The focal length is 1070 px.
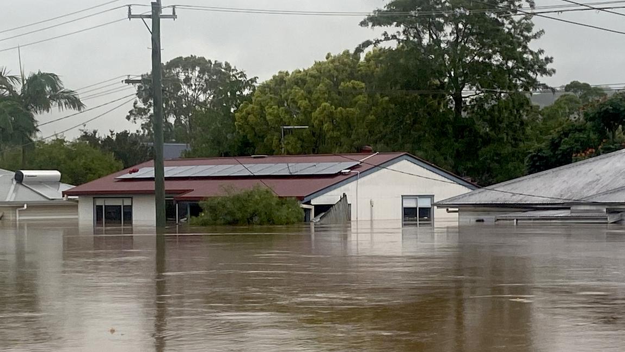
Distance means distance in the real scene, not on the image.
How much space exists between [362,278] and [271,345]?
24.6ft

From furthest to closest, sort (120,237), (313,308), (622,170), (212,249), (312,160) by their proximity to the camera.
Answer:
(312,160), (622,170), (120,237), (212,249), (313,308)

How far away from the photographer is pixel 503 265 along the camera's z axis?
20.7 m

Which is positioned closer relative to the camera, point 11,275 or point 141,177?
point 11,275

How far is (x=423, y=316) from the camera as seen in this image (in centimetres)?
1255

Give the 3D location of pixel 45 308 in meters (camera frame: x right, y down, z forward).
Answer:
(-3.46, 1.72, 13.84)

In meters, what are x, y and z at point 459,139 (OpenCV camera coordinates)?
(9.65, -2.38, 70.31)

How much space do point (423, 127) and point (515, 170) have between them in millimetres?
6681

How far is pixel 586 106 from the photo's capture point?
224 feet

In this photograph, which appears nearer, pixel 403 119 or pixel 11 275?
pixel 11 275

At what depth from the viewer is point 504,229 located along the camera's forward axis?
42.9 meters

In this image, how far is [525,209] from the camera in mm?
53688

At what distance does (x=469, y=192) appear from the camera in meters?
57.5

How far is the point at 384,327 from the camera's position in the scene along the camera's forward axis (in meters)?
11.6

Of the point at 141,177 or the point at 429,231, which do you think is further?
the point at 141,177

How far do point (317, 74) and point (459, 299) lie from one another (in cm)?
6457

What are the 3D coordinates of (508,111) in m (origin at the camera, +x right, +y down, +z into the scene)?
(12.63, -4.12, 68.82)

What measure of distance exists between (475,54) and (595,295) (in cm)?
5573

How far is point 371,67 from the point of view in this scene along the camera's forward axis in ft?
254

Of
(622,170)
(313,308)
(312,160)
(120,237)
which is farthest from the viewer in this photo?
(312,160)

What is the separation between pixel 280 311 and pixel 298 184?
42409 millimetres

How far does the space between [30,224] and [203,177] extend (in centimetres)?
1080

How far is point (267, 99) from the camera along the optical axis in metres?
79.5
